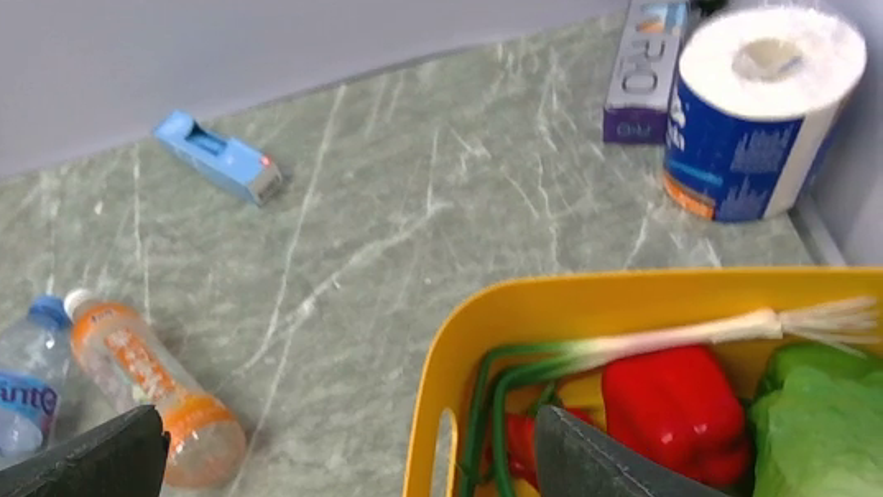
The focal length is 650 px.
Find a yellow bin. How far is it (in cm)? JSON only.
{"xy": [577, 305], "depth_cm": 36.3}
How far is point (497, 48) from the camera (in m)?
0.635
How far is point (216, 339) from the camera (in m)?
0.549
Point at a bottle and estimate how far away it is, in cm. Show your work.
Location: (117, 349)
Edge pixels: (117, 410), (179, 364)
Size in pixels = √((179 − 117)² + (410 − 364)²) = 77 px
Actual size ≈ 5.5 cm
Depth = focal length × actual size / size in pixels = 650 × 5.5 / 77 = 46.4 cm
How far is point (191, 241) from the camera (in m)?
0.616
